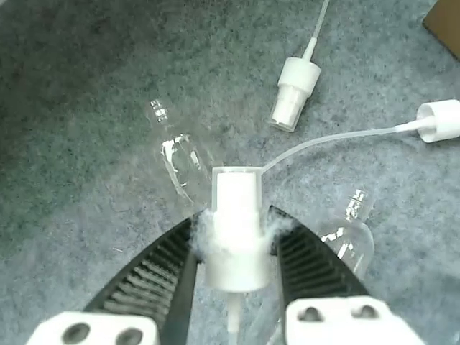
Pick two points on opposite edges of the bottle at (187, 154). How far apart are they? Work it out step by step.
True size ~ 4.6 cm
Edges: (154, 160), (217, 150)
Size in the image = sqrt((217 - 154)**2 + (160 - 150)**2) = 64 px
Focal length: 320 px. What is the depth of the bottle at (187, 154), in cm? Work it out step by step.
Distance = focal length * true size / size in the image = 320 * 4.6 / 64 = 23.0 cm
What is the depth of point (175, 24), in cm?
23.5
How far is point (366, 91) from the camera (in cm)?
21.2
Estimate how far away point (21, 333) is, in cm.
24.2
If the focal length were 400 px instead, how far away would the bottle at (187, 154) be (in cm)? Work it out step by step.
Distance = focal length * true size / size in the image = 400 * 4.6 / 64 = 28.7 cm
